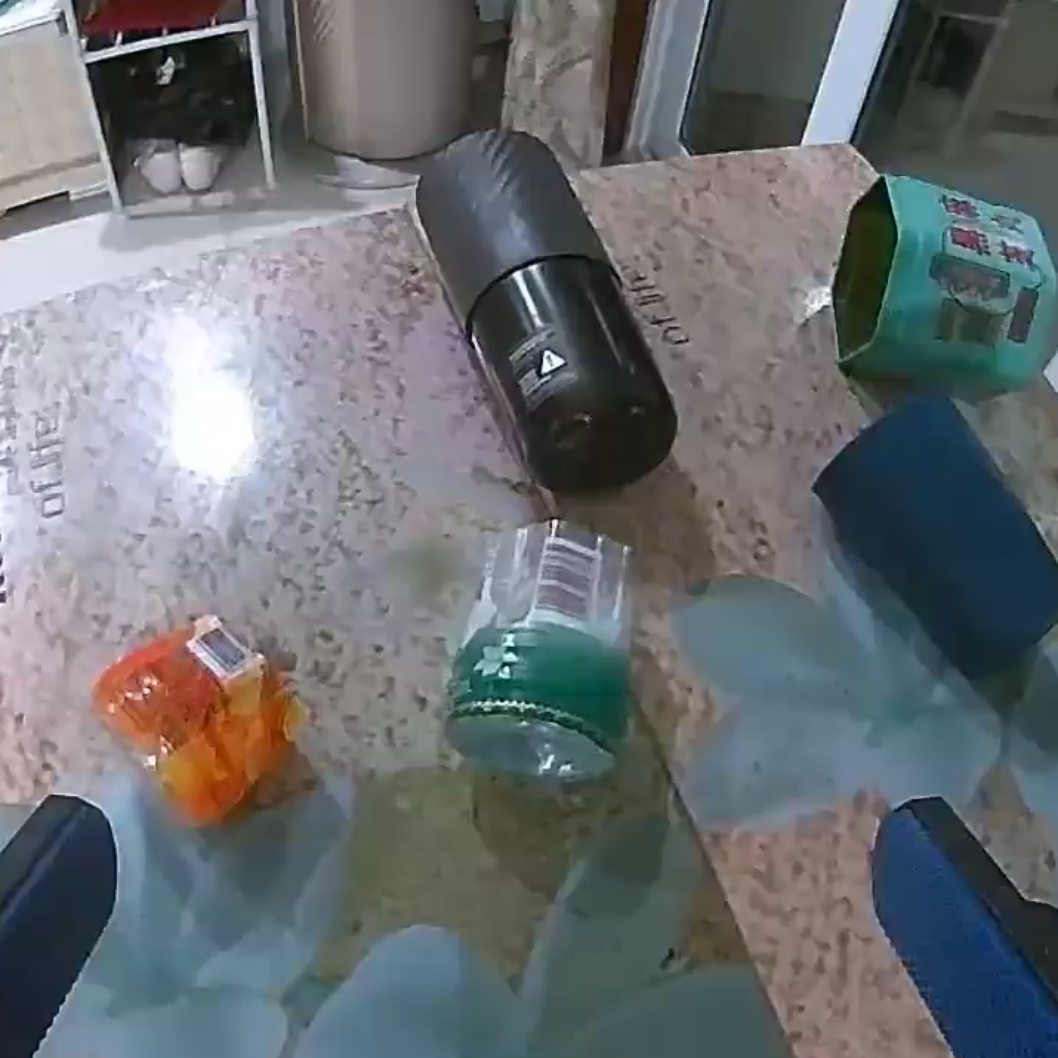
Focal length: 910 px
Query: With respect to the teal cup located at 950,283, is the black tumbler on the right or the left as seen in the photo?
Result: left
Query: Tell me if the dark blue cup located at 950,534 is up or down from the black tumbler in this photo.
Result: down
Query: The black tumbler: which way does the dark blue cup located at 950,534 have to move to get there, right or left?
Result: left
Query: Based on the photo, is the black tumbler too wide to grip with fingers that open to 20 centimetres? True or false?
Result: False
